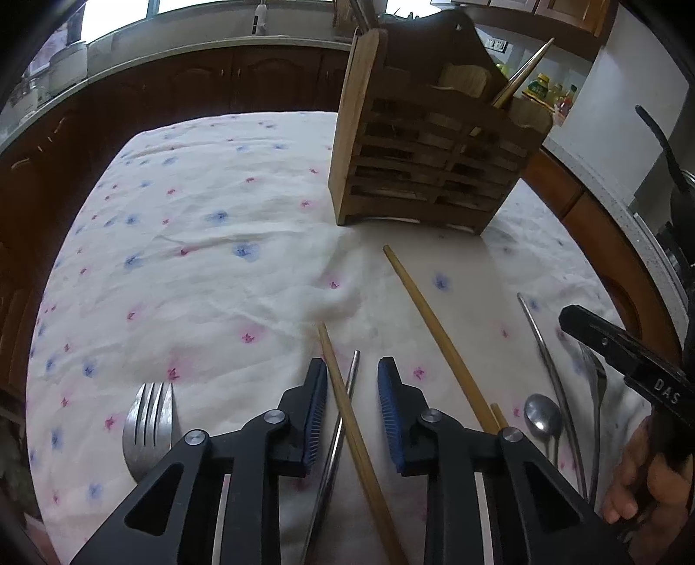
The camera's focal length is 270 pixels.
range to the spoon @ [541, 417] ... 149 mm
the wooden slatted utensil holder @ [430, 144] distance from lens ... 178 mm
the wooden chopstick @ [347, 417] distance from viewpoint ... 134 mm
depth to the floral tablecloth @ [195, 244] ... 179 mm
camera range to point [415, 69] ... 177 mm
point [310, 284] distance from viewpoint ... 179 mm
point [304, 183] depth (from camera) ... 245 mm
